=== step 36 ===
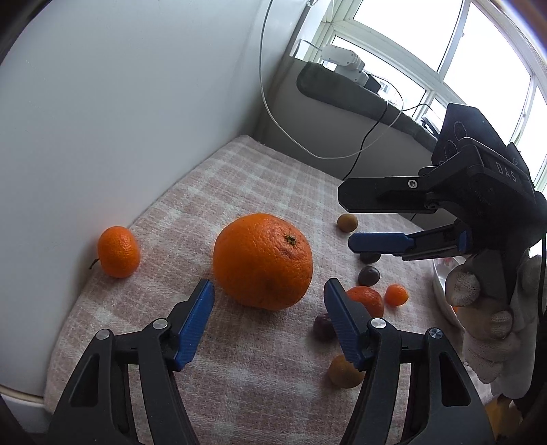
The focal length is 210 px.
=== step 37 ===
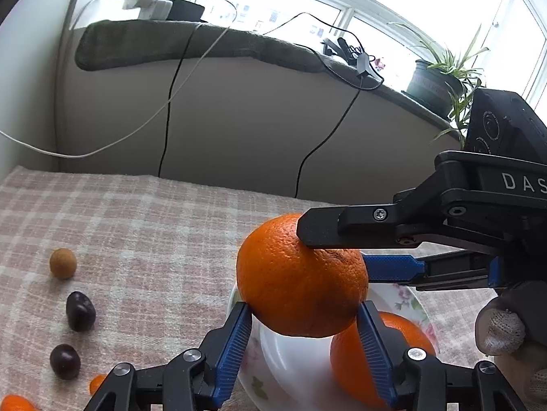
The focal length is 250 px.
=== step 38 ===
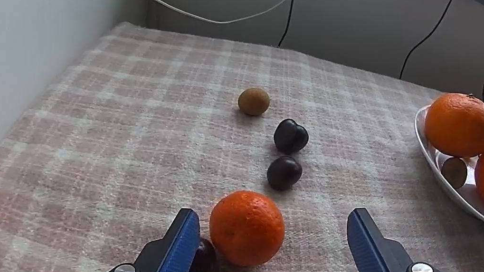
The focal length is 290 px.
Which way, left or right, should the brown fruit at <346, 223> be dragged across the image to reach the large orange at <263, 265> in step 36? left
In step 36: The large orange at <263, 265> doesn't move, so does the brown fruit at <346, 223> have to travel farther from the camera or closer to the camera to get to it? closer
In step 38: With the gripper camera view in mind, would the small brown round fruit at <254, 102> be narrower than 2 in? yep
